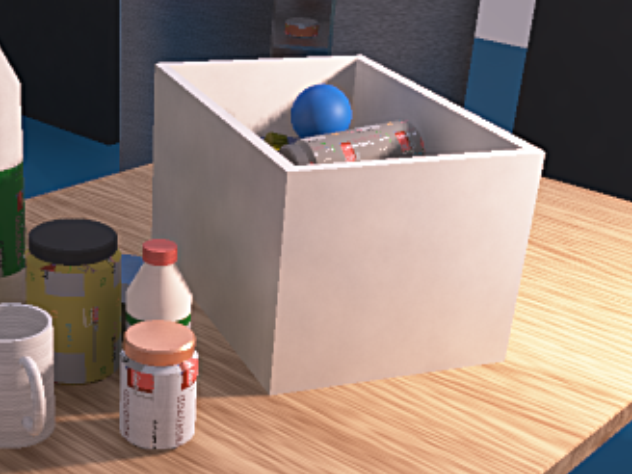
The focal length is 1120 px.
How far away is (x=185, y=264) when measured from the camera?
49.10 inches

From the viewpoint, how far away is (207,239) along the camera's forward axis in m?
1.174

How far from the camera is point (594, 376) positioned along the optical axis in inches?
44.95

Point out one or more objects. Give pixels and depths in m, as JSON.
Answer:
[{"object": "jar", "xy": [78, 295], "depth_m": 0.993}, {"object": "ball", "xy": [320, 112], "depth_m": 1.229}, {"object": "mug", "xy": [10, 374], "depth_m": 0.899}]

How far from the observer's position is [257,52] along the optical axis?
265.6 centimetres

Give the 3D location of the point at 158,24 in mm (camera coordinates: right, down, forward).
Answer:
(-380, -509, 2753)

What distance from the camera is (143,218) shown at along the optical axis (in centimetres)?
144.3

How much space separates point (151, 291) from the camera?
966 millimetres

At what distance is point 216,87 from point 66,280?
40.2cm

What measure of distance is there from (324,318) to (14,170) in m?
0.352

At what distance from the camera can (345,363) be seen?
1.072 meters

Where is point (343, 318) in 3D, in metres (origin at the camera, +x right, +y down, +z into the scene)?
(0.026, 0.076, 1.051)

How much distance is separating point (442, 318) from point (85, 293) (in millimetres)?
347

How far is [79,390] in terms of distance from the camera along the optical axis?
40.40 inches
